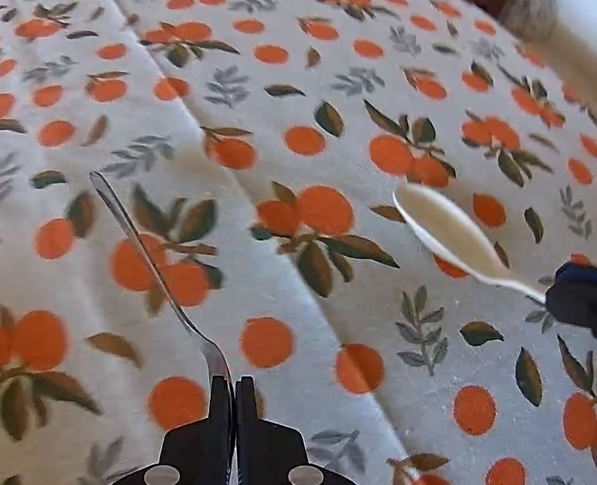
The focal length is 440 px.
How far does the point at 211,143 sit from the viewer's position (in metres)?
0.217

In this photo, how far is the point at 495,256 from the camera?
198 mm

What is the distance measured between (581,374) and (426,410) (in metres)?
0.092

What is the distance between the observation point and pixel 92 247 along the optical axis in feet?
0.589

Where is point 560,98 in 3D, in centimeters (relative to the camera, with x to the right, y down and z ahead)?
(21.4, -11.7, 29.5)

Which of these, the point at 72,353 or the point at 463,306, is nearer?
the point at 72,353

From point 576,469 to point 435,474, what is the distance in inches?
3.11

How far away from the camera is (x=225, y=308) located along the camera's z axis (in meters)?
0.174

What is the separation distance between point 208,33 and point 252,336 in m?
0.209

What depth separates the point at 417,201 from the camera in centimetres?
20.9

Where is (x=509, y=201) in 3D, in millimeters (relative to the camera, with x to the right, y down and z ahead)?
(119, -25, 226)

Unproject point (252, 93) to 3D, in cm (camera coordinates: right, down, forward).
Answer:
(-2.4, -8.6, 24.2)

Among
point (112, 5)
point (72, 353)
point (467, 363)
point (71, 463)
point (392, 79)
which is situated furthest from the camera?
point (112, 5)

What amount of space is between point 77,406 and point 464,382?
0.518 feet

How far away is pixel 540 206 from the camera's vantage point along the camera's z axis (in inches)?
8.98

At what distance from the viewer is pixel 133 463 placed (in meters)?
0.137

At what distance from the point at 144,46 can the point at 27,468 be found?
0.833 ft

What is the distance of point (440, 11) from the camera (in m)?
0.332

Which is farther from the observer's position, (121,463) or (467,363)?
(467,363)

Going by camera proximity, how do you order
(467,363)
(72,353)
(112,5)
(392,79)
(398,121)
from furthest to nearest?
1. (112,5)
2. (392,79)
3. (398,121)
4. (467,363)
5. (72,353)

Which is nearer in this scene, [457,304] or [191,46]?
[457,304]

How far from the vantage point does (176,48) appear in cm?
25.8

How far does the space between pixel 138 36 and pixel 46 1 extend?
12.7 cm
